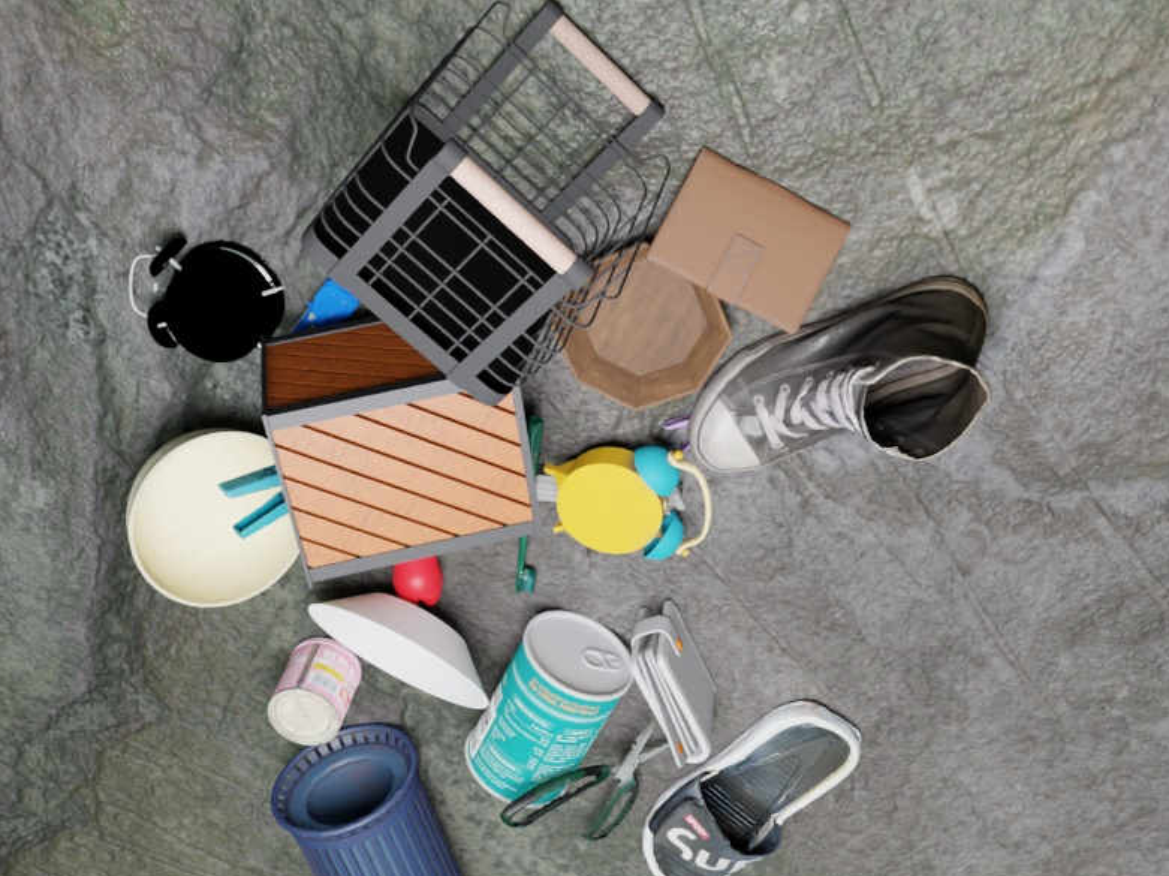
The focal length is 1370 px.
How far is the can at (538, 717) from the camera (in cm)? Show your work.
Opposite edges: (595, 621), (499, 800)
Physical span parallel to the image plane ≈ 17.6 cm
Span in pixels = sqrt((595 - 499)^2 + (800 - 621)^2) = 203 px
Depth = focal length * physical span / span in pixels = 1370 * 17.6 / 203 = 118.8 cm
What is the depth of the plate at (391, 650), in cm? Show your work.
Opposite edges: (309, 604), (488, 701)
Physical span parallel to the image plane ≈ 17.5 cm
Span in pixels = sqrt((488 - 309)^2 + (701 - 604)^2) = 204 px
Depth = focal length * physical span / span in pixels = 1370 * 17.5 / 204 = 117.5 cm
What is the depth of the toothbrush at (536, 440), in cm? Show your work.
Opposite edges: (538, 415), (525, 592)
Physical span parallel to the image plane ≈ 14.4 cm
Span in pixels = sqrt((538 - 525)^2 + (592 - 415)^2) = 177 px
Depth = focal length * physical span / span in pixels = 1370 * 14.4 / 177 = 111.5 cm
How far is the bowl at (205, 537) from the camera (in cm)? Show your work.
Opposite edges: (211, 429), (211, 608)
Physical span parallel to the image plane ≈ 14.7 cm
Span in pixels = 608 - 429 = 179 px
Depth = focal length * physical span / span in pixels = 1370 * 14.7 / 179 = 112.5 cm
